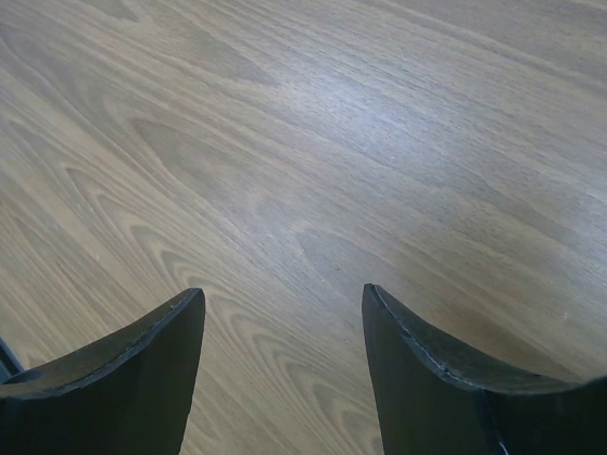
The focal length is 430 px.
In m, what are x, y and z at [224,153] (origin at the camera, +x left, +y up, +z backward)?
(0.050, 0.046, -0.269)

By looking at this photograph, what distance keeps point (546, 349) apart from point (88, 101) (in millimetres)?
345

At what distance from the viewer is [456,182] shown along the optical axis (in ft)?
0.667

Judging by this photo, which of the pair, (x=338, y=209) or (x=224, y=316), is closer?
(x=338, y=209)

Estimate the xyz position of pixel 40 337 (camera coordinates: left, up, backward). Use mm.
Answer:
(228, -95, -362)

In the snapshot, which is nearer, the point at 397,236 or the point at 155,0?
the point at 397,236

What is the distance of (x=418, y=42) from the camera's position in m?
0.213

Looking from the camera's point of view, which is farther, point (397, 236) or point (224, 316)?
point (224, 316)

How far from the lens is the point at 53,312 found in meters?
0.353

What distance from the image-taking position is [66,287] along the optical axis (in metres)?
0.345

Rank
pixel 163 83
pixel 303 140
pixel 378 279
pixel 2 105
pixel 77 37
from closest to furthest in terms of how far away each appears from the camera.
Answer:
pixel 378 279, pixel 303 140, pixel 163 83, pixel 77 37, pixel 2 105

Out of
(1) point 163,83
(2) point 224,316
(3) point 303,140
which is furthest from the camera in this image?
(1) point 163,83

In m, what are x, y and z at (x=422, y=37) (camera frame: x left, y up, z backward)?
(-0.058, 0.093, -0.212)

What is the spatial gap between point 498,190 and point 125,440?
177 millimetres

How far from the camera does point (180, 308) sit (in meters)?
0.119

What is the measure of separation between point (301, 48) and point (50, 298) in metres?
0.289

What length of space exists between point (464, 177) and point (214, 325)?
6.77 inches

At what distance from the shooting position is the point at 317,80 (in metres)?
0.239

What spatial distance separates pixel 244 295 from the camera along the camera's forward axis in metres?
0.260

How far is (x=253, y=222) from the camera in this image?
258 millimetres

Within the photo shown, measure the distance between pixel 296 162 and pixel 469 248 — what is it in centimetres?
10.3

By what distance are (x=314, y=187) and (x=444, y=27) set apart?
10.1 cm

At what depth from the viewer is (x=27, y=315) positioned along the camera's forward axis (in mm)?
372
